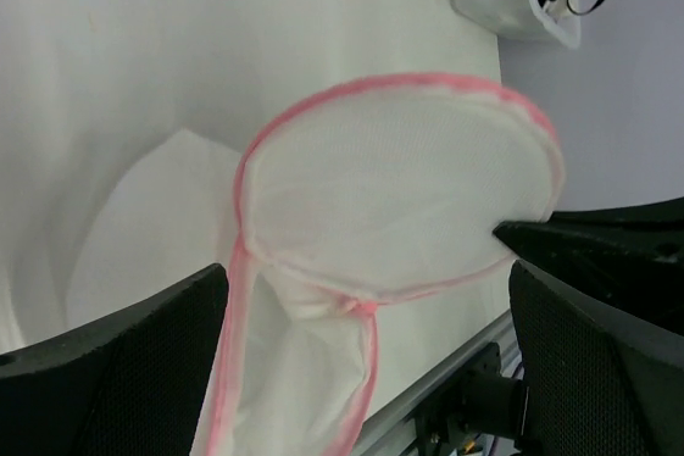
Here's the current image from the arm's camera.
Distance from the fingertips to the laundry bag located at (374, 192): 0.08 m.
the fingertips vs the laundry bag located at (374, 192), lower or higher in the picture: Lower.
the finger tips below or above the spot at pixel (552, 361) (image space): Above.
